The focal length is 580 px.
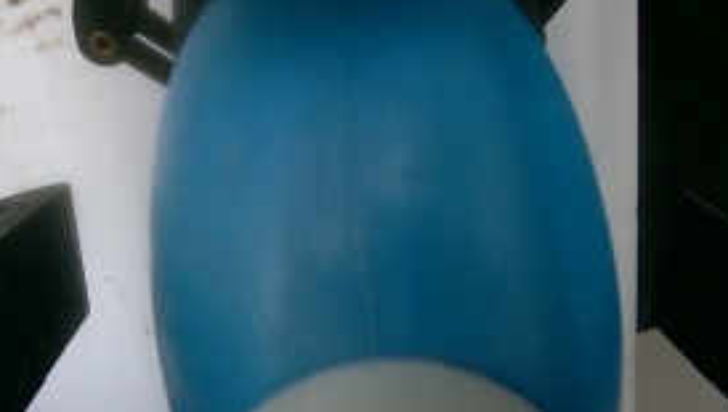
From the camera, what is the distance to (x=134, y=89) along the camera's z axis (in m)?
0.232

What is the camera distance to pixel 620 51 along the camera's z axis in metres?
0.229

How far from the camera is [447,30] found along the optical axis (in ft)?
0.232

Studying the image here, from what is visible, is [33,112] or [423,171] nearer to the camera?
[423,171]

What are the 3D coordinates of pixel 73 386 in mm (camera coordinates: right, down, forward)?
(-148, 92, 281)

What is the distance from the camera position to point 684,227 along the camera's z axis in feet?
0.275

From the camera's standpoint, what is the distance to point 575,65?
0.756 ft

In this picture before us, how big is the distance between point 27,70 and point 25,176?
4.8cm

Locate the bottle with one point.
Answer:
(381, 198)

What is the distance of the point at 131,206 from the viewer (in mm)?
249

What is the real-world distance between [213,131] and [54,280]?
0.120ft

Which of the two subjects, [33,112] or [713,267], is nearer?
[713,267]

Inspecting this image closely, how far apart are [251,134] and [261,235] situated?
1.2 centimetres

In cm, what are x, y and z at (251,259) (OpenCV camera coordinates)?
(-1.3, 0.6, 6.3)

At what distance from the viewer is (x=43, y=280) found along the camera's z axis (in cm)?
7.8

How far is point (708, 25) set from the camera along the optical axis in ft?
1.032

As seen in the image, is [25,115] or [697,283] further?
[25,115]

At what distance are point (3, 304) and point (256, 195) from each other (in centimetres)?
3.7
